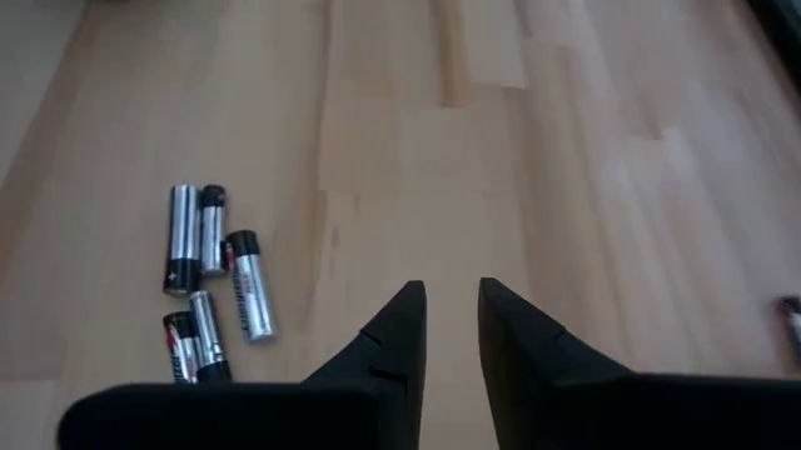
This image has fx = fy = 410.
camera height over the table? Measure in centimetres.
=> 18.6 centimetres
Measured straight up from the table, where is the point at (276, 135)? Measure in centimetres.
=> 0.0 centimetres
